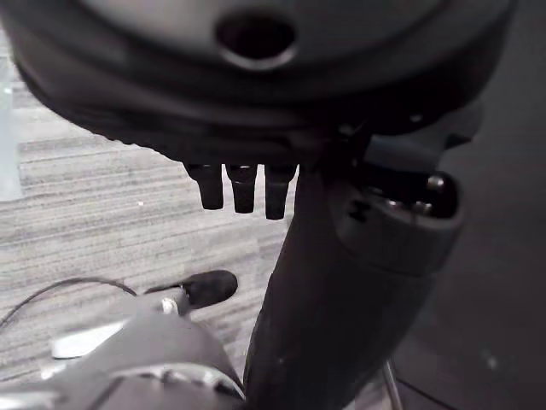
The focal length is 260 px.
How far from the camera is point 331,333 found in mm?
74

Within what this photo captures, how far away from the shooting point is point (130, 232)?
0.54 m

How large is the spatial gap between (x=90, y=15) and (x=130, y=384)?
0.12 m

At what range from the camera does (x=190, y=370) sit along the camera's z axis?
4.87 inches

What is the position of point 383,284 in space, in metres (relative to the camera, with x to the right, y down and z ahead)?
(0.026, 0.017, 0.061)

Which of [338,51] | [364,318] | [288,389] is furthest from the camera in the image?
[288,389]

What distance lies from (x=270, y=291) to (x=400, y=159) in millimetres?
64

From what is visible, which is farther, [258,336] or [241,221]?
[241,221]

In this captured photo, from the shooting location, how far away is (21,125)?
1.697 ft

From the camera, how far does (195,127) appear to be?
59mm

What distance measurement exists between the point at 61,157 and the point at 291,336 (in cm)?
64.7

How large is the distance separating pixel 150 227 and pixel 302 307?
545 mm

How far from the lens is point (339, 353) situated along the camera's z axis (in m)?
0.08

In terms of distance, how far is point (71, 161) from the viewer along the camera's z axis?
531 mm

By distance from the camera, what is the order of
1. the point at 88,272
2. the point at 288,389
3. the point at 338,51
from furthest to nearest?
the point at 88,272, the point at 288,389, the point at 338,51

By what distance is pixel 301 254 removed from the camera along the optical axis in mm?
75

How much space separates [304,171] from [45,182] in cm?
64.3

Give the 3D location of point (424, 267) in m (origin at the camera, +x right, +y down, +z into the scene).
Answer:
(0.034, 0.012, 0.058)

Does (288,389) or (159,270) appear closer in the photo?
(288,389)

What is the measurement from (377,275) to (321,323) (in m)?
0.03

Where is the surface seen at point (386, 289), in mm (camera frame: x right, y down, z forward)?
(27, 18, 61)

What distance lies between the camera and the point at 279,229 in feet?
2.08

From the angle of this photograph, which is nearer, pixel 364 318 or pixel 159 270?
pixel 364 318
